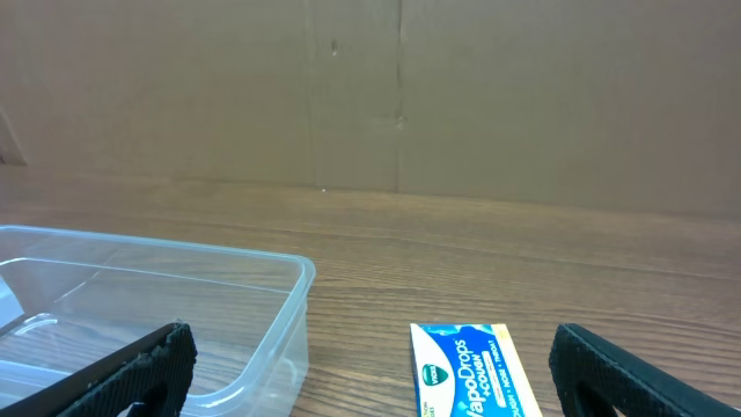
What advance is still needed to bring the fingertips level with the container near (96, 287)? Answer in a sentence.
The approach depth from the fingertips to the container near (96, 287) is about 0.220 m.

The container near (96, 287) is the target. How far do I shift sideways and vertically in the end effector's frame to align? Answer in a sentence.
In the gripper's own frame, pointing the fingers straight at the container near (96, 287) calls for a shift of 0.262 m to the left and 0.148 m down.

